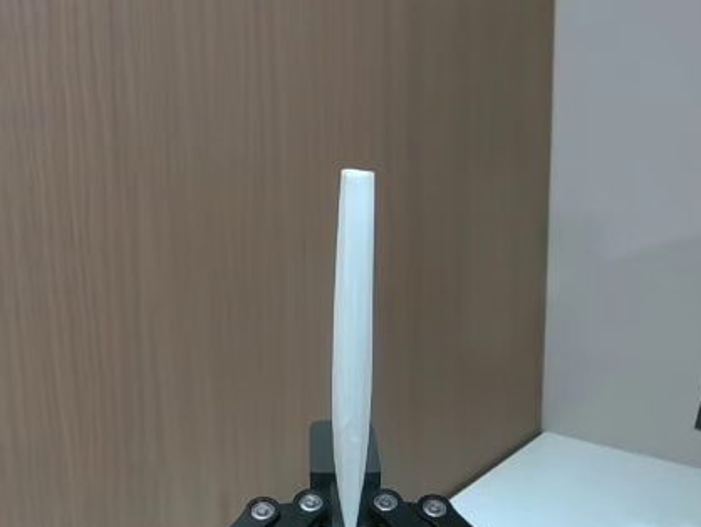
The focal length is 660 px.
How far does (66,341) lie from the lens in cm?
34.2

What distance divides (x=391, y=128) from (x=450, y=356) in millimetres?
236

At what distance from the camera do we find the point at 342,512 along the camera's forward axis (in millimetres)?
157

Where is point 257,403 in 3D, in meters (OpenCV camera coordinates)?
(-0.065, 0.098, 0.455)

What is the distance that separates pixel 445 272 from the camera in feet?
2.073

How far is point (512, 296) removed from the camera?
74.7cm

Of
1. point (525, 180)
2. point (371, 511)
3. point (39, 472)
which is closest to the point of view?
point (371, 511)

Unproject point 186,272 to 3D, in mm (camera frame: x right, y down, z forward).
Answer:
(-100, 6, 401)

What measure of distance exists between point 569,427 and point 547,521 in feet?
0.680

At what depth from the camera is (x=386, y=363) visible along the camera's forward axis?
571 millimetres

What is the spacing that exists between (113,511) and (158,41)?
10.69 inches

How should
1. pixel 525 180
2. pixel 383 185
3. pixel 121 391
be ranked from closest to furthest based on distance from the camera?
pixel 121 391 → pixel 383 185 → pixel 525 180

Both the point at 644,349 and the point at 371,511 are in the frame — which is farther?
the point at 644,349

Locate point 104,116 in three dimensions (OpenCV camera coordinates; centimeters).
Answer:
(-13.2, -7.9, 35.1)

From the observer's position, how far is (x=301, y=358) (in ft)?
1.593

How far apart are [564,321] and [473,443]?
0.201 metres

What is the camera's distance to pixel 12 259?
0.317 m

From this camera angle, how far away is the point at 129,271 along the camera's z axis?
36.9 cm

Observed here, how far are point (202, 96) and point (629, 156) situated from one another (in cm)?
51.9

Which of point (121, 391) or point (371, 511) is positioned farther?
point (121, 391)

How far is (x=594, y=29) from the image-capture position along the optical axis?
743mm

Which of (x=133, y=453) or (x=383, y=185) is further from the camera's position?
(x=383, y=185)

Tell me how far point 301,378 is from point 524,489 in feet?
1.111
